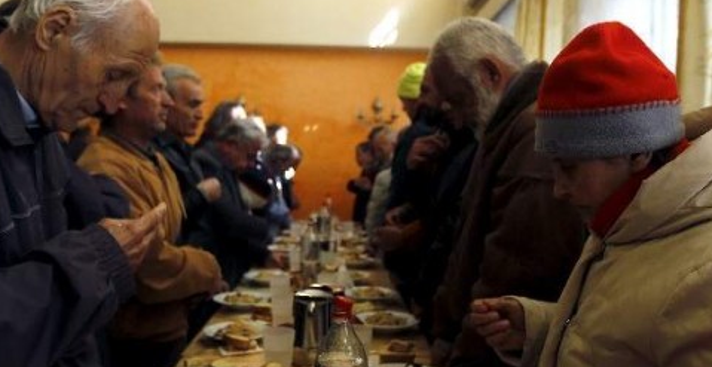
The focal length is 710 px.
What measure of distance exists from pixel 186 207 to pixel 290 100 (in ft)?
19.8

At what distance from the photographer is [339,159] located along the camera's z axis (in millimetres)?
9138

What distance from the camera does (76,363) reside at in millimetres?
1489

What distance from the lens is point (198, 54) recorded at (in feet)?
29.2

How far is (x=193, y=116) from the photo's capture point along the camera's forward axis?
322 cm

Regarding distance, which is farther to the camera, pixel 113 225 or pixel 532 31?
pixel 532 31

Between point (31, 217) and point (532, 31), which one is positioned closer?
point (31, 217)

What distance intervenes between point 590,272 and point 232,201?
2.54 metres

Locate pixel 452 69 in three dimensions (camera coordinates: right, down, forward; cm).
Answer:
(29, -34, 216)

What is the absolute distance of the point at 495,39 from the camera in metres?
2.13

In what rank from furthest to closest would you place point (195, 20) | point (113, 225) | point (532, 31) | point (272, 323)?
point (195, 20)
point (532, 31)
point (272, 323)
point (113, 225)

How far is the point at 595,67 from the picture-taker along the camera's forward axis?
120 cm

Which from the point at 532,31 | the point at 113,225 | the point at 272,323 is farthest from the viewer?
the point at 532,31

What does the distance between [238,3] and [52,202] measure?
25.2 ft

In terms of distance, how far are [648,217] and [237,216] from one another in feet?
8.17

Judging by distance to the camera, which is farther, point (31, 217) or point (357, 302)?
point (357, 302)

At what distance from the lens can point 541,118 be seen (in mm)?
1279

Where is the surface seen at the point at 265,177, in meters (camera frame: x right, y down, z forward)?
(-0.62, -0.04, 4.81)

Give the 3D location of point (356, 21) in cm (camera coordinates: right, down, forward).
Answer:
(-1, -200, 877)

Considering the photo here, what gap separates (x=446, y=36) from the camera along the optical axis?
7.20ft

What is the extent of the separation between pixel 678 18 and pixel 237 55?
668 cm

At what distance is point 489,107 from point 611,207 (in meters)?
1.01

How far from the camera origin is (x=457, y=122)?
2377 millimetres
